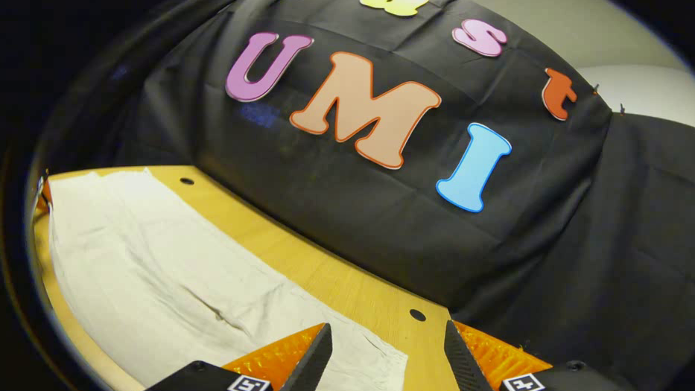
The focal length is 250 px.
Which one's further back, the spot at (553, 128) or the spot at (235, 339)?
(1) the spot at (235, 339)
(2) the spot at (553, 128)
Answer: 2
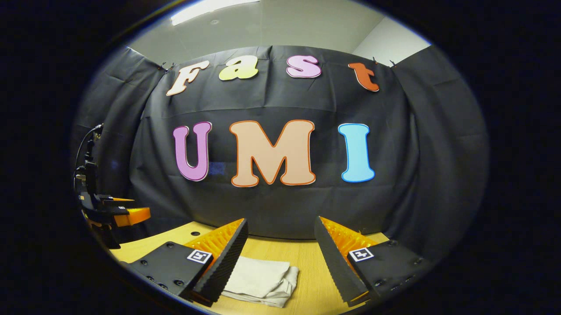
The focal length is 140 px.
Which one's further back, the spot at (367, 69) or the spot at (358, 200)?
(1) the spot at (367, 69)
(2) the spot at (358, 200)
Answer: 1
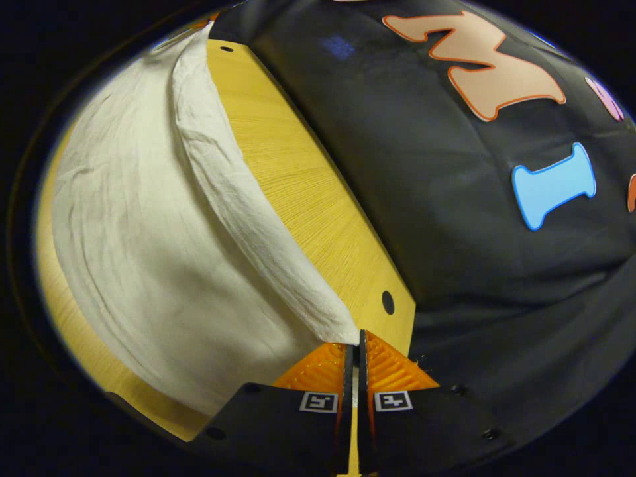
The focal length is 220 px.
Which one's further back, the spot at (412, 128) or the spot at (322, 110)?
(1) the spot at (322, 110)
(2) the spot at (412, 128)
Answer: 1
